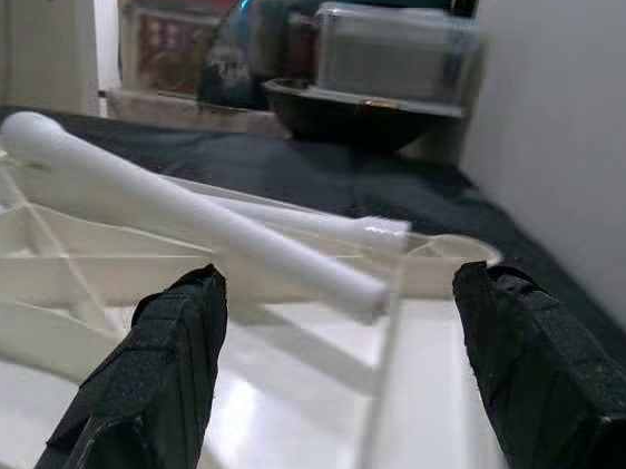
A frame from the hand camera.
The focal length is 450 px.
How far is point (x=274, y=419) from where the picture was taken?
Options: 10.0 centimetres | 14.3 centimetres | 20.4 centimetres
20.4 centimetres
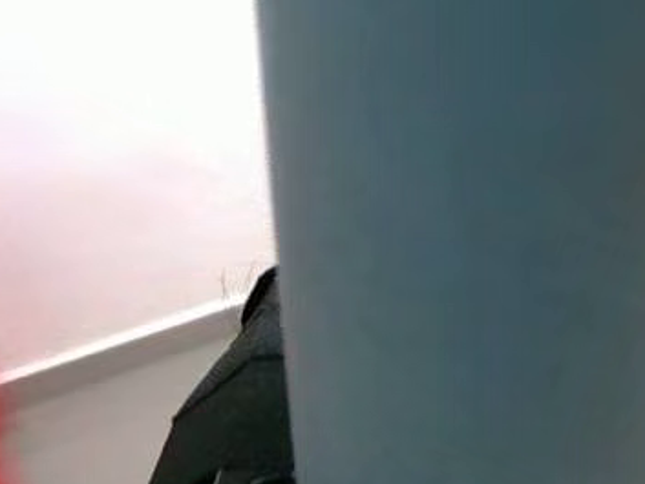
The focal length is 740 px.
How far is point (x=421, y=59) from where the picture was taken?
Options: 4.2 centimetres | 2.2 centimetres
4.2 centimetres
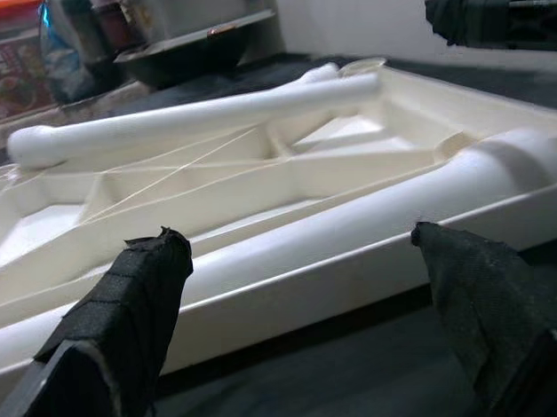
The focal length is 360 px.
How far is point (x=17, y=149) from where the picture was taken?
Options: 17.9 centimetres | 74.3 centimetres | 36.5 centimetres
36.5 centimetres
